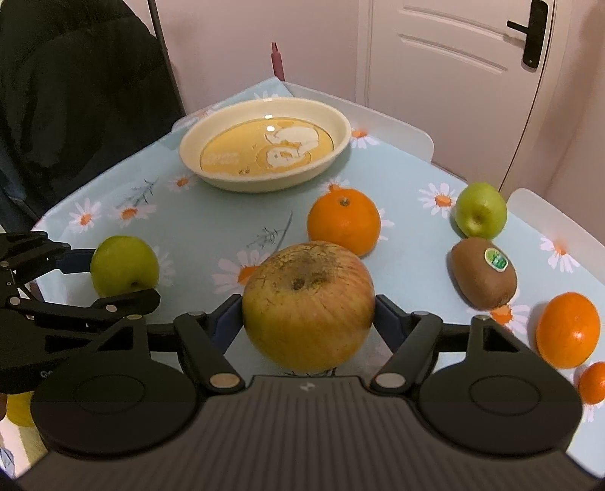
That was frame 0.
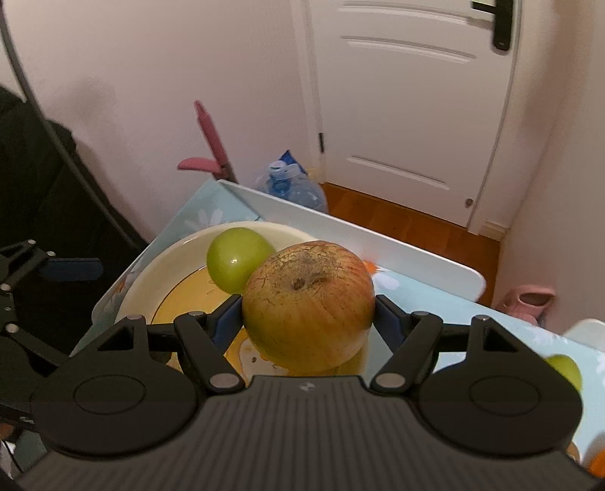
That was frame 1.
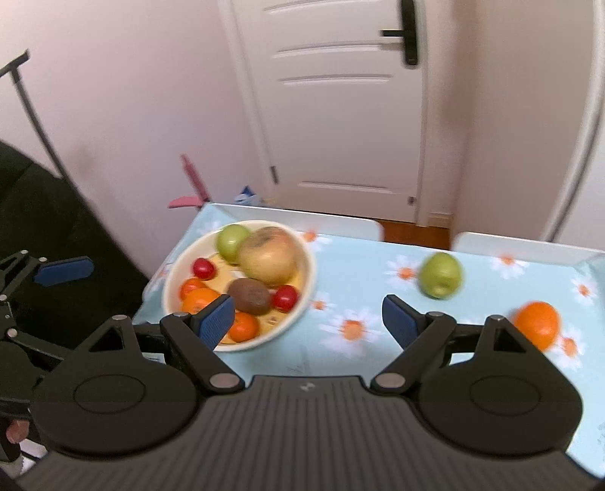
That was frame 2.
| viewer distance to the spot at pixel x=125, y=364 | 5.4 centimeters |
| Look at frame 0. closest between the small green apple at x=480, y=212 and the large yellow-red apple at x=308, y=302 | the large yellow-red apple |
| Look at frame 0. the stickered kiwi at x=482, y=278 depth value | 17.3 centimeters |
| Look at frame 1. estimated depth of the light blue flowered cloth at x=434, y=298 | 21.0 centimeters |
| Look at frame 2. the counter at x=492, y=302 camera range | 28.3 centimeters |
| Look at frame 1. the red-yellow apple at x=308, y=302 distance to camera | 11.0 centimeters |
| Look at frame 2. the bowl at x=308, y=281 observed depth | 31.4 centimeters |
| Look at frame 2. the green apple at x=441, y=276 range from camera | 27.9 centimeters |
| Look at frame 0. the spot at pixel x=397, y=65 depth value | 105.1 centimeters |
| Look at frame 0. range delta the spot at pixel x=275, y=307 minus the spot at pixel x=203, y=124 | -22.6 centimeters |
